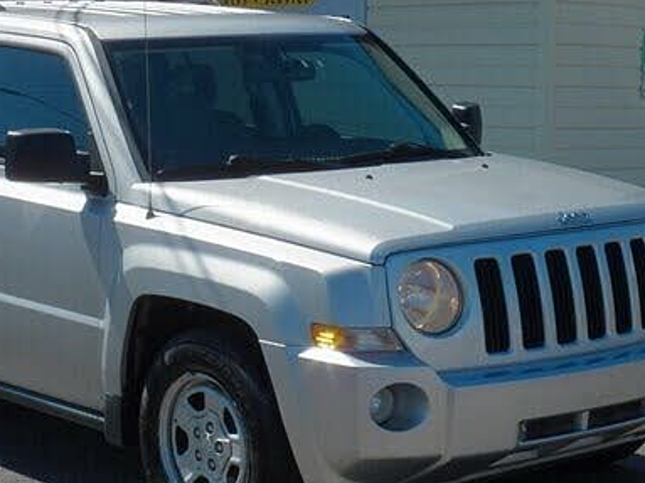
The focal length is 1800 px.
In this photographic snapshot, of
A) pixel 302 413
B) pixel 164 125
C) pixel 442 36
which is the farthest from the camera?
pixel 442 36

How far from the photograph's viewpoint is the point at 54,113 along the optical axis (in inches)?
272

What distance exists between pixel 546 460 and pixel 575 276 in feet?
2.01

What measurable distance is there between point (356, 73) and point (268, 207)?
5.05ft

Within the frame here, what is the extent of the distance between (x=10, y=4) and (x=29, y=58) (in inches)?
27.2

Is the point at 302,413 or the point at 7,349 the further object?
the point at 7,349

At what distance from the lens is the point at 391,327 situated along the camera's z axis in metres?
5.59

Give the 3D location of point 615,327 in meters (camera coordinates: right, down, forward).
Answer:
(0.99, 0.29, 6.13)

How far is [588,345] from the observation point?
6014 mm

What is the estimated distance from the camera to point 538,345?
19.3 feet

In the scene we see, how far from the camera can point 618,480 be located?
7.13 meters

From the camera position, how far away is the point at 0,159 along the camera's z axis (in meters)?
7.05

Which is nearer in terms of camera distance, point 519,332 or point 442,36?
point 519,332

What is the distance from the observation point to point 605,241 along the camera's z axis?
619cm

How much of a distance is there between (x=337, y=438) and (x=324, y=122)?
1791 mm

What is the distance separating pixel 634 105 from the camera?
13.2 meters

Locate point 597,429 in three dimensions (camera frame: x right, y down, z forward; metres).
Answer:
(0.90, 0.62, 5.99)

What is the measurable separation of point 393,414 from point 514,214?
85cm

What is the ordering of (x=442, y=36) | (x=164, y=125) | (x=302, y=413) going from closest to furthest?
(x=302, y=413) → (x=164, y=125) → (x=442, y=36)

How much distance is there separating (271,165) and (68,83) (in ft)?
2.89

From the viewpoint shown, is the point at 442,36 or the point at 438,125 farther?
the point at 442,36

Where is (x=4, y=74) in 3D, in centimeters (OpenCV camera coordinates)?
(-127, -67, 718)

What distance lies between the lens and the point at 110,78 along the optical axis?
22.0 ft
